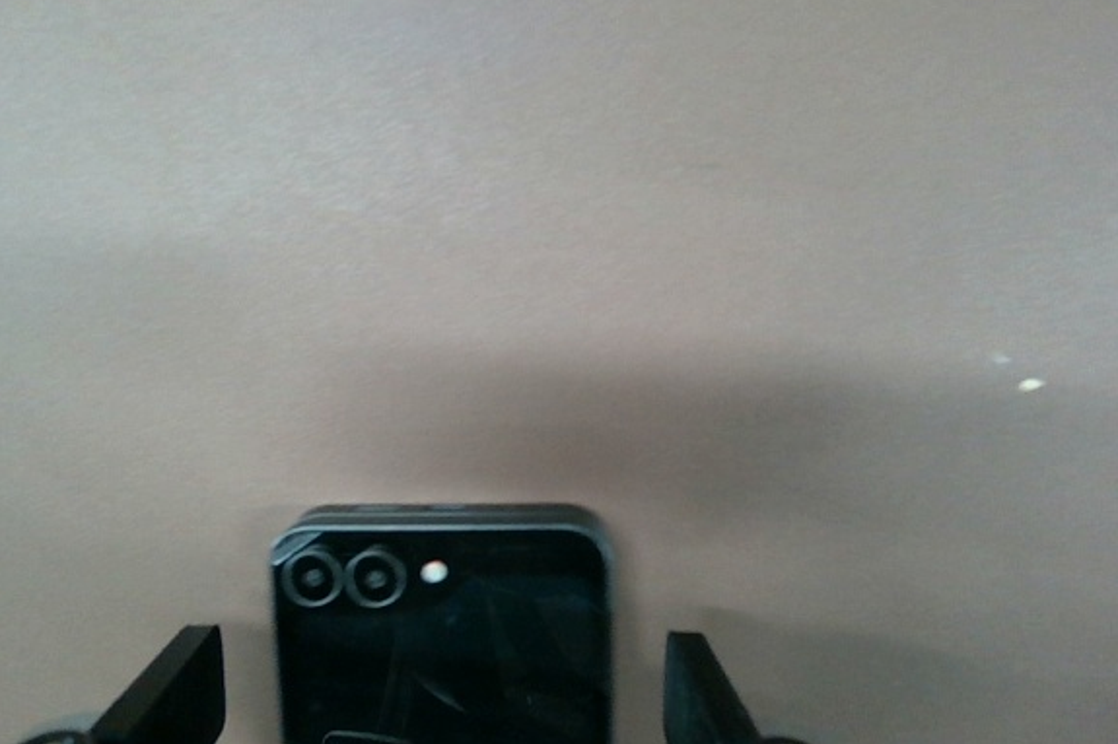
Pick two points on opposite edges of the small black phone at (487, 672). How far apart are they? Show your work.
True span ≈ 7.0 cm
Endpoints: (280, 672), (611, 672)
Apparent span = 611 - 280 = 331 px
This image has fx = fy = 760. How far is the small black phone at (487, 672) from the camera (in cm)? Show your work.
Distance = focal length * true span / apparent span = 760 * 7.0 / 331 = 16.1 cm
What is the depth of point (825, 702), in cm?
16.5
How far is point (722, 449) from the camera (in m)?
0.161
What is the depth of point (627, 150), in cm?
15.6
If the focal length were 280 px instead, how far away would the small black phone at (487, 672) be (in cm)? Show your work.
Distance = focal length * true span / apparent span = 280 * 7.0 / 331 = 5.9 cm
